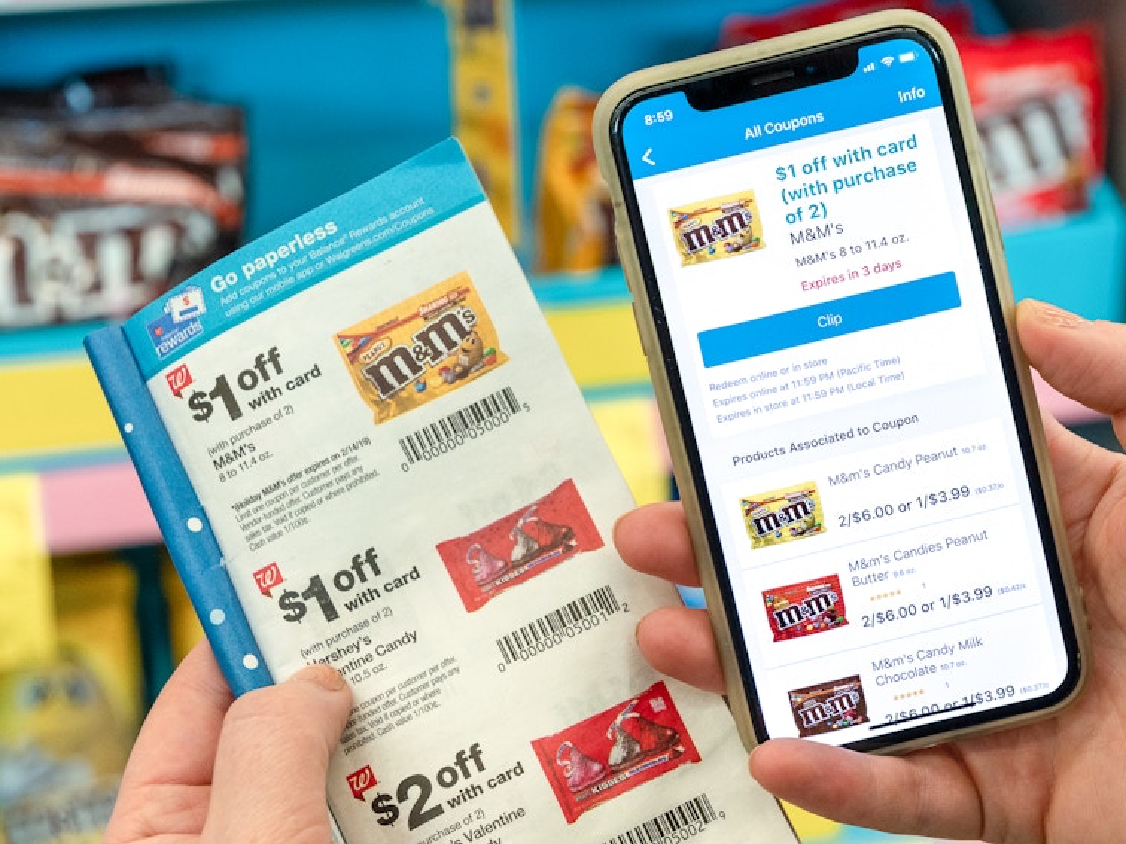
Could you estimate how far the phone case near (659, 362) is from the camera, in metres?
0.404m

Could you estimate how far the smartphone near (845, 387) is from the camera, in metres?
0.405m

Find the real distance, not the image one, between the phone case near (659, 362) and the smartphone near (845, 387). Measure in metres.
0.037m

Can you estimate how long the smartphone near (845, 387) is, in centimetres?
14.3cm

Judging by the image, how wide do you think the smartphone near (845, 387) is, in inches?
2.8in

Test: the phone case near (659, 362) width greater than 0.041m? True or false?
true

